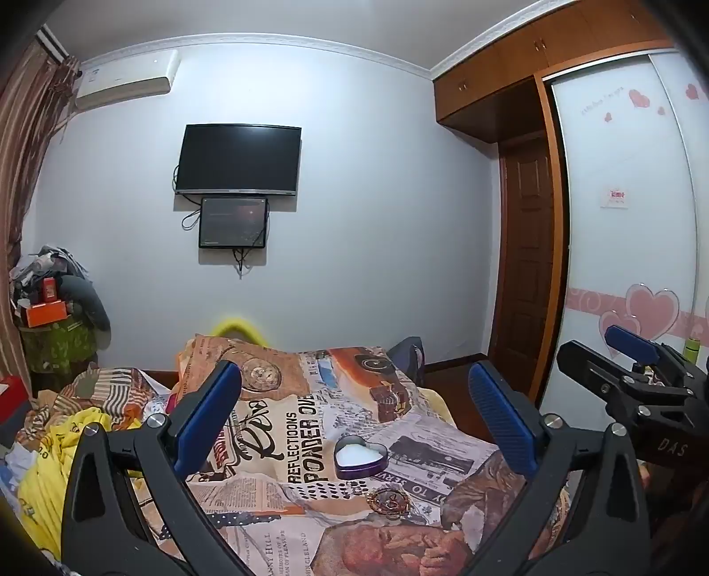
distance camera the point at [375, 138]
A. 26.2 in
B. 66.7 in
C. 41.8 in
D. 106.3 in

B. 66.7 in

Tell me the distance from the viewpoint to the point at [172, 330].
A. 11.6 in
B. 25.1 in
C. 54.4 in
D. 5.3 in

C. 54.4 in

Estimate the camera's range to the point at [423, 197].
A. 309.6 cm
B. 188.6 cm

B. 188.6 cm

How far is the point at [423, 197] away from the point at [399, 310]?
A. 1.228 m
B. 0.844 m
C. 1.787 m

B. 0.844 m

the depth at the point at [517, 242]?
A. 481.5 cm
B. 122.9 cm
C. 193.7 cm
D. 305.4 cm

C. 193.7 cm

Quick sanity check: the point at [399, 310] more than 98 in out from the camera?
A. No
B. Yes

A. No

